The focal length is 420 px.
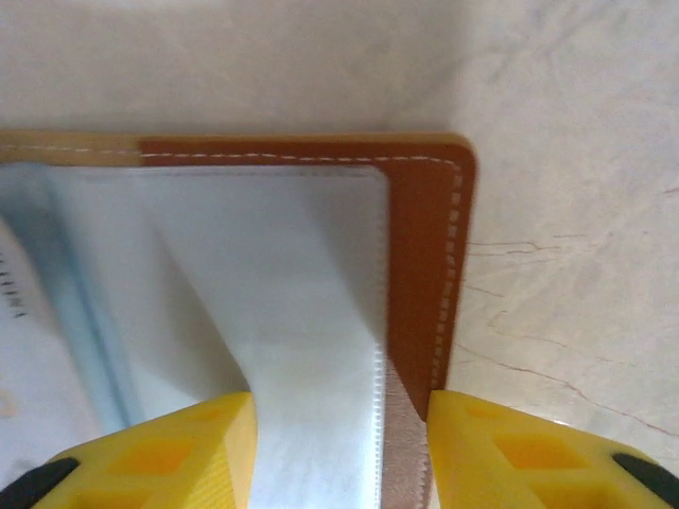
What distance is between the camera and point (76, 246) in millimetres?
82

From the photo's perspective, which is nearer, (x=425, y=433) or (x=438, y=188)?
(x=438, y=188)

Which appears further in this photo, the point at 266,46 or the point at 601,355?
the point at 601,355

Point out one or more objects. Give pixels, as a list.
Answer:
- clear sleeve (308,317)

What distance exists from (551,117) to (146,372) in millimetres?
97

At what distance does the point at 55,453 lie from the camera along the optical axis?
10.1 cm

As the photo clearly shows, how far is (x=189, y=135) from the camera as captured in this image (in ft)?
0.250

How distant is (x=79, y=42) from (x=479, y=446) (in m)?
0.095

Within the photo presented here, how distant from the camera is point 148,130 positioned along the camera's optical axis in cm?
7.7

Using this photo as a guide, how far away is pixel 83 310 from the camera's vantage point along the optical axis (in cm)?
8.8

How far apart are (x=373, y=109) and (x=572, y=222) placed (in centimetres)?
4.2

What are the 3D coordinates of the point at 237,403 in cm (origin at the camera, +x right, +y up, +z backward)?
(-1.9, -2.9, -8.3)

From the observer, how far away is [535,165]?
0.073 meters

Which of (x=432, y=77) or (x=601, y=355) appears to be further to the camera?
(x=601, y=355)

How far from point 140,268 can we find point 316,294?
36mm

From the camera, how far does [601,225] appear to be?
0.077 metres

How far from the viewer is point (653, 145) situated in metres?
0.070

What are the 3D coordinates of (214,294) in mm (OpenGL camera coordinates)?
(-25, -8, -86)
